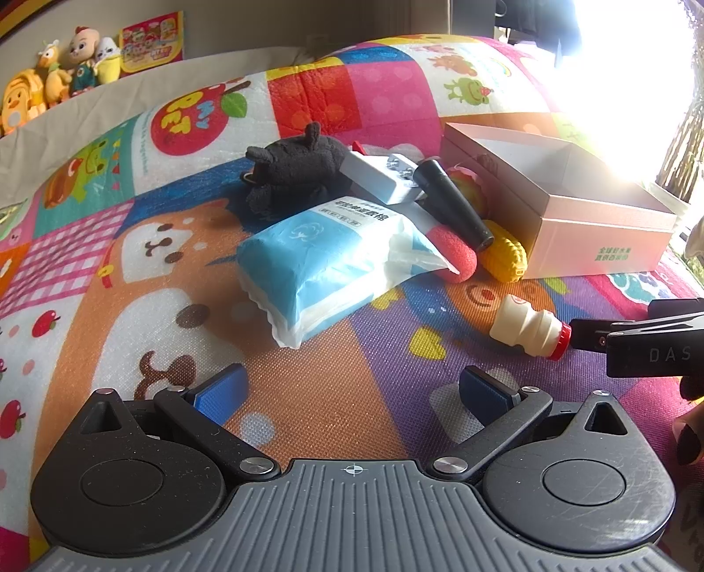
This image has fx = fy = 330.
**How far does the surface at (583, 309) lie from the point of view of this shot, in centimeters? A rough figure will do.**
Approximately 19 centimeters.

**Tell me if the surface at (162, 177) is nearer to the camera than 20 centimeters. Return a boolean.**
False

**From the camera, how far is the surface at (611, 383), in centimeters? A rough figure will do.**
The surface at (611, 383) sits about 14 centimeters away.

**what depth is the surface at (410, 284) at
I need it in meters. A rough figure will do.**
Depth: 0.21 meters.

